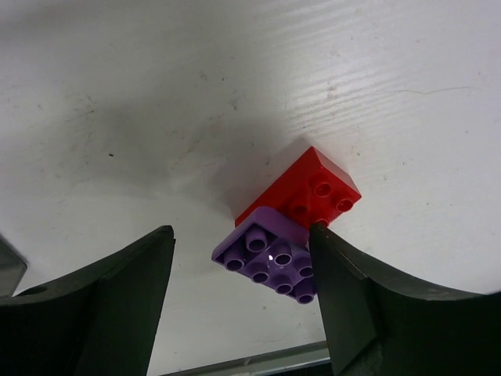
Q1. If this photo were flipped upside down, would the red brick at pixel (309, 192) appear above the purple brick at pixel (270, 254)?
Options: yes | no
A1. no

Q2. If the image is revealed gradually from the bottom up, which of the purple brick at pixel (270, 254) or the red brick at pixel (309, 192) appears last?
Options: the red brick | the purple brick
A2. the red brick

